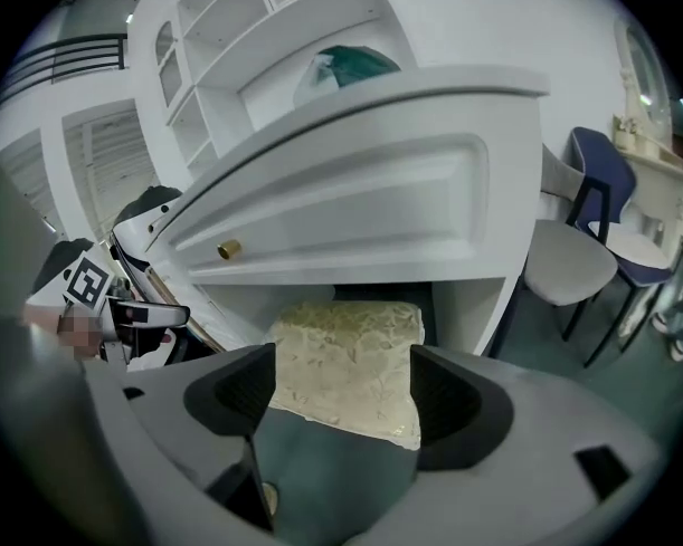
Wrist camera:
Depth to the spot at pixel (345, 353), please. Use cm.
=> The spot at pixel (345, 353) sits about 28.0 centimetres away.
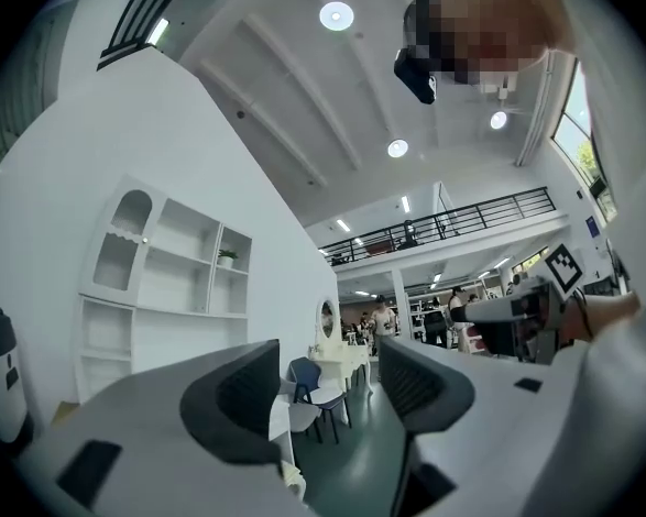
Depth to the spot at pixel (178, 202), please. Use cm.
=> The spot at pixel (178, 202) sits about 82.0 centimetres away.
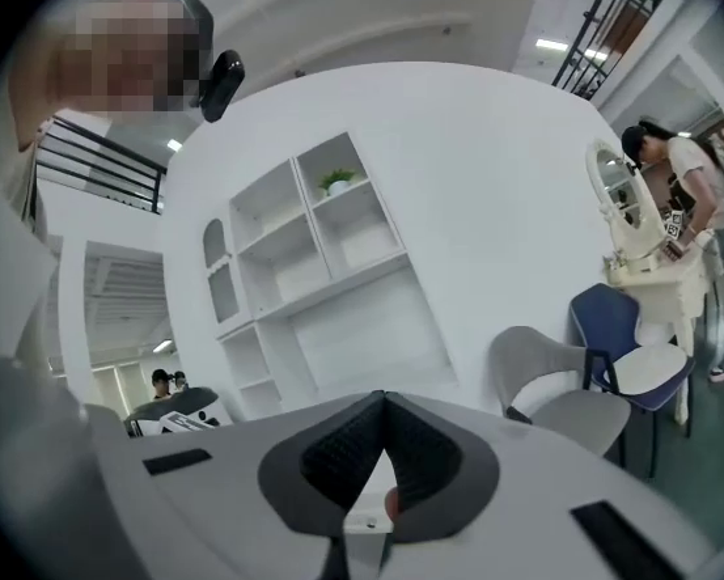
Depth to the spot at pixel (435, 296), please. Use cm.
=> The spot at pixel (435, 296) sits about 84.8 centimetres away.
